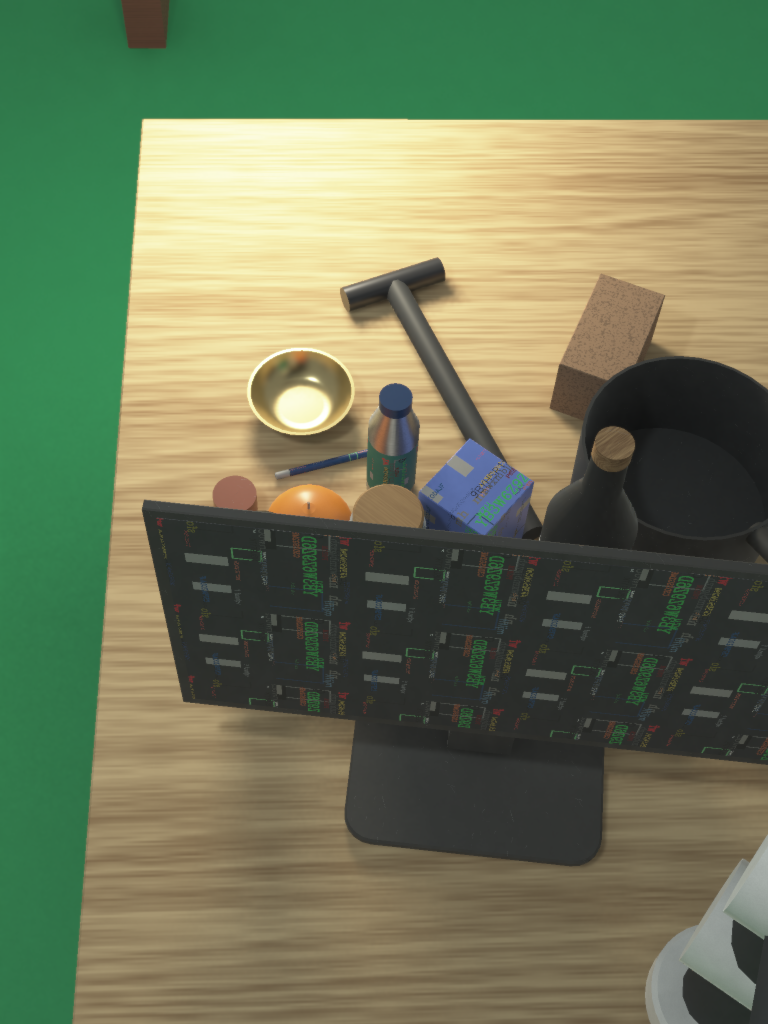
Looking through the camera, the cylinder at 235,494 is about 1.4 m away.
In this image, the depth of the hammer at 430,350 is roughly 1.5 m.
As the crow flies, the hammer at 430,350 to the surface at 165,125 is 0.4 m.
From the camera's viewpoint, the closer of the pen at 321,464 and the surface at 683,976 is the surface at 683,976.
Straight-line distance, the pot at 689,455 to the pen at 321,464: 0.4 m.
